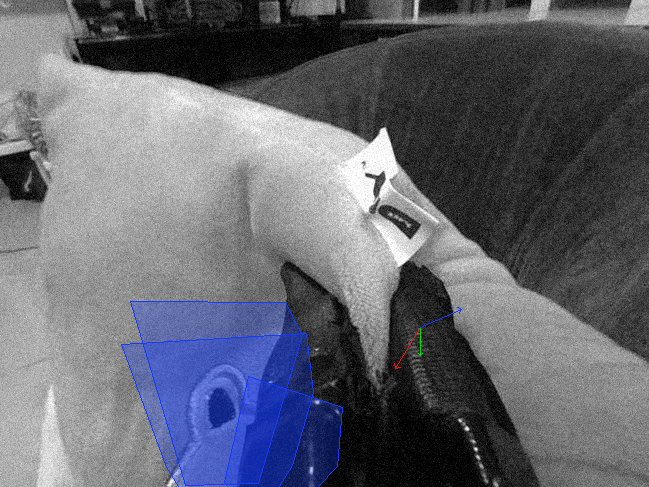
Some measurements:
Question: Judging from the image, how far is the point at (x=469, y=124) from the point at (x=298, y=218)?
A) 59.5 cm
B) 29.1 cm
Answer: A

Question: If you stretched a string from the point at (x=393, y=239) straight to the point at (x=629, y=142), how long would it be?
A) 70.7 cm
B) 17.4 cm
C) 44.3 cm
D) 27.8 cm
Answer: C

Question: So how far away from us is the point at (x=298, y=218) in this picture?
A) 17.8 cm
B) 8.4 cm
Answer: B

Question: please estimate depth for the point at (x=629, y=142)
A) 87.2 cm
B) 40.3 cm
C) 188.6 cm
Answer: B

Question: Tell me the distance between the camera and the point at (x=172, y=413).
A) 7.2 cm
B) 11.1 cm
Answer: B

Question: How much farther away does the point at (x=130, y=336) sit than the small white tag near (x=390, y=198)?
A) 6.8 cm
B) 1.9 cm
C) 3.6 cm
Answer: C

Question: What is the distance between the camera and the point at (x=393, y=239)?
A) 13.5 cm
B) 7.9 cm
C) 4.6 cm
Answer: B

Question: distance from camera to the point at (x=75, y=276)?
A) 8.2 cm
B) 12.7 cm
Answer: B

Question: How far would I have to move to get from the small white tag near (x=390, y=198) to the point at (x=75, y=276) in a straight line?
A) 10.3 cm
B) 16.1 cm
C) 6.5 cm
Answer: A

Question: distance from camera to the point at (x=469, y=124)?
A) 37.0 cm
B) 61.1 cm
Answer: B

